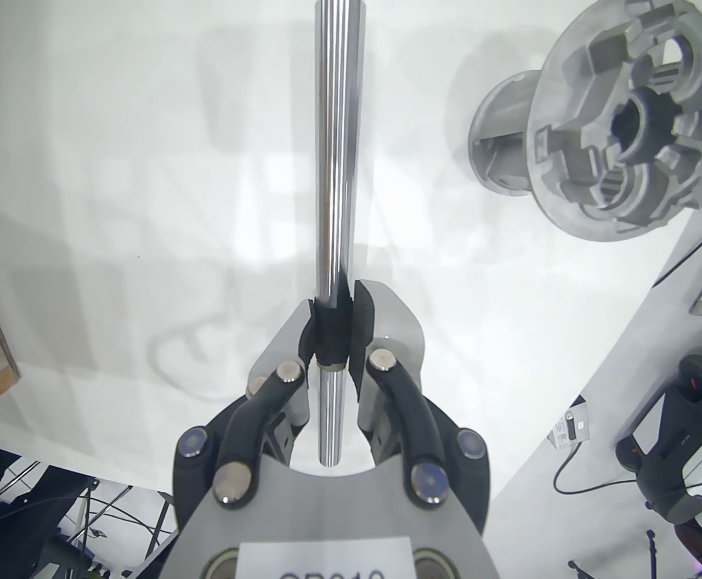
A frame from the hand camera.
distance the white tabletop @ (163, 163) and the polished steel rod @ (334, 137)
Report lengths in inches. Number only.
3.5
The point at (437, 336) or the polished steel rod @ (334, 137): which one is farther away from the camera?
point at (437, 336)
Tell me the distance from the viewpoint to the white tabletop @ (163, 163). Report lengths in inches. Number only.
4.7
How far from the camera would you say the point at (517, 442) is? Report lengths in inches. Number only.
7.3
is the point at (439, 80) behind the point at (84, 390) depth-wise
No.
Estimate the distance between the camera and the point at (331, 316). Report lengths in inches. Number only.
4.5
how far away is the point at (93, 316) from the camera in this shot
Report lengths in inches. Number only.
6.3
